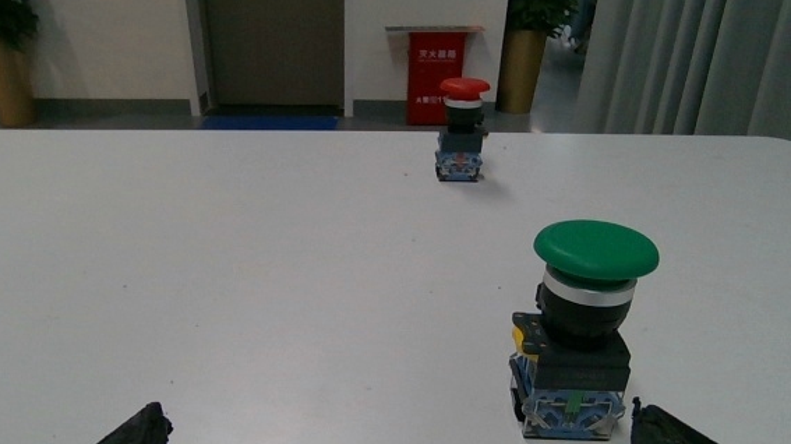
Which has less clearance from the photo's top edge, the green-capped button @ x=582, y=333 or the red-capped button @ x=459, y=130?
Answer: The red-capped button.
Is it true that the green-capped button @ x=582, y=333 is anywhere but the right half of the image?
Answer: No.
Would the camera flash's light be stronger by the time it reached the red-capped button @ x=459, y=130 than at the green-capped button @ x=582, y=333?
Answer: No.
